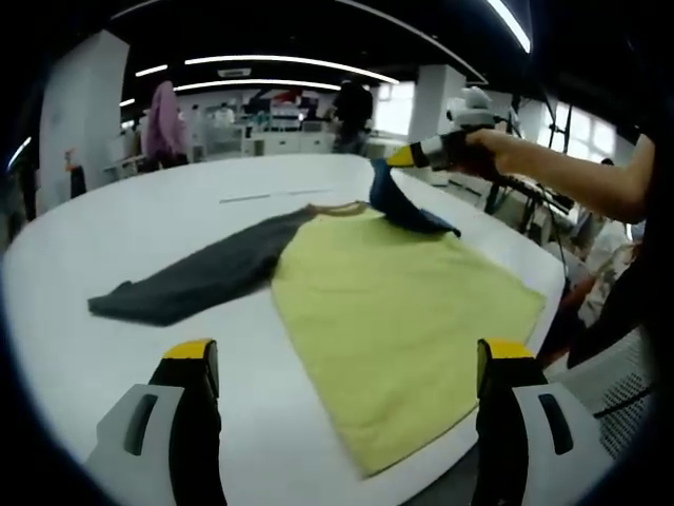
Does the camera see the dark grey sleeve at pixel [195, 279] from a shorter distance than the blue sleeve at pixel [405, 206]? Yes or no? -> yes
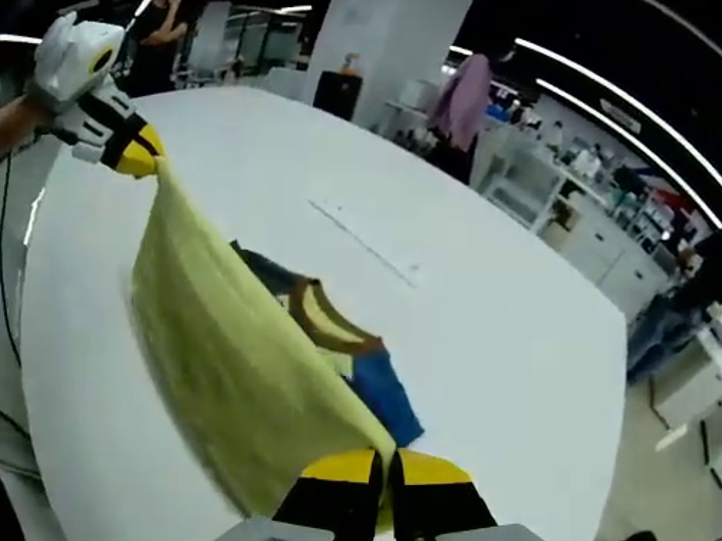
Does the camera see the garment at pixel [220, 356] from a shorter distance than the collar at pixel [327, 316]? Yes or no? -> yes
